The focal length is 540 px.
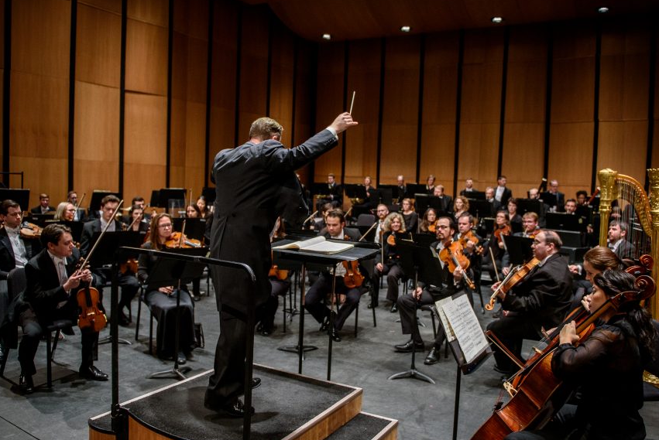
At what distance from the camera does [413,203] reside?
378 inches

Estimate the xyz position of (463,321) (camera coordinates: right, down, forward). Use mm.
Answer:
(712, 539, 2841)

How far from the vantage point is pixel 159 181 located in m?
12.1

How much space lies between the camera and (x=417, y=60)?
14537 millimetres

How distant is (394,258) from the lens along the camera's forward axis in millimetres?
6979

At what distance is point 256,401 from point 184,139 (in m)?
10.2

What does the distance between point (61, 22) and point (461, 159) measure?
31.2ft

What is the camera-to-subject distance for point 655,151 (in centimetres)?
1190

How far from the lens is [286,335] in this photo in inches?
228

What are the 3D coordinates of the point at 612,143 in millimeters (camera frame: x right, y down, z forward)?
(6538, -1768, 12313)

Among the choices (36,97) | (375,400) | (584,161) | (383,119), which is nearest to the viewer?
(375,400)

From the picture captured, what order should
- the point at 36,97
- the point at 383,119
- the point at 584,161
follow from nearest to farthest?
1. the point at 36,97
2. the point at 584,161
3. the point at 383,119

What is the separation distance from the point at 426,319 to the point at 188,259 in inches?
172

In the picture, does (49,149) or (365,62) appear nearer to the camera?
(49,149)

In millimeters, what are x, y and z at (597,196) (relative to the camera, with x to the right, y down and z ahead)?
(5385, -467, 10719)

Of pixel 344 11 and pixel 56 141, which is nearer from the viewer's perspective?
pixel 56 141

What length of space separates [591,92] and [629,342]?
38.7 feet

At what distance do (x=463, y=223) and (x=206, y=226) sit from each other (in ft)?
11.6

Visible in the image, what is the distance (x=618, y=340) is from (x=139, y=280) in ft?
13.6

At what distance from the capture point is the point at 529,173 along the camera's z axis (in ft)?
43.7

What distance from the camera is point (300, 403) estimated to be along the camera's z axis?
327cm

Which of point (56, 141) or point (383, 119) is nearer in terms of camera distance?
point (56, 141)

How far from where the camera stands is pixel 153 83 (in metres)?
11.8
